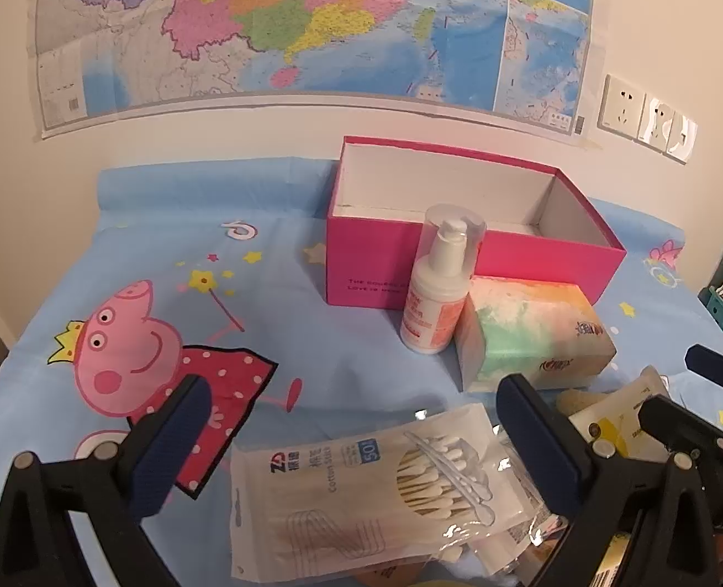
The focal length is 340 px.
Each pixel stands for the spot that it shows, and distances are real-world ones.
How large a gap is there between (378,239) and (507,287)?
0.363 ft

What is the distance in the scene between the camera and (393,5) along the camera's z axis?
29.7cm

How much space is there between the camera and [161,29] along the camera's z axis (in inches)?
11.65

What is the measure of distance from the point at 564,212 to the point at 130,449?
1.490 ft

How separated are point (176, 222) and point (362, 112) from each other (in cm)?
28.7

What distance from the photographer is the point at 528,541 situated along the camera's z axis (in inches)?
5.18

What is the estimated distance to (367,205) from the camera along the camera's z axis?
42.5 centimetres

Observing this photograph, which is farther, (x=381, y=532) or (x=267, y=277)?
(x=267, y=277)

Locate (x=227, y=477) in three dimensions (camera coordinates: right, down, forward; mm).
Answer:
(-83, 117, 179)

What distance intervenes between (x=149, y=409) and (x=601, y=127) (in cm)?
63.8

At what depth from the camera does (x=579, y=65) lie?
319 millimetres

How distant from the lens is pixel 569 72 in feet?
1.08

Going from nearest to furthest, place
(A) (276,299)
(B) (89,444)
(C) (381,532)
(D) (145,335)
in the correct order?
(C) (381,532)
(B) (89,444)
(D) (145,335)
(A) (276,299)

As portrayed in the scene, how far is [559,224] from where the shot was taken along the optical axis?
377mm

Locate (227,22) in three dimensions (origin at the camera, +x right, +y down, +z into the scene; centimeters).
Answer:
(-16.9, -34.4, 30.5)

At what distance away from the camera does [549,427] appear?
7.6 centimetres

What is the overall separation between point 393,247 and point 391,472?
16.4cm

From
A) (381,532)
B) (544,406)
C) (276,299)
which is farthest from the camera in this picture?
(276,299)

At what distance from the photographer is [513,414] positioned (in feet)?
0.32

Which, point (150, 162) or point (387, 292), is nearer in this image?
point (387, 292)

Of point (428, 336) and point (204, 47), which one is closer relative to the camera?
point (428, 336)

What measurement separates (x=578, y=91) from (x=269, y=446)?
550 millimetres

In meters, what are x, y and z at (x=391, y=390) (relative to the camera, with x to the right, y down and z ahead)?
(0.023, 0.072, 0.245)
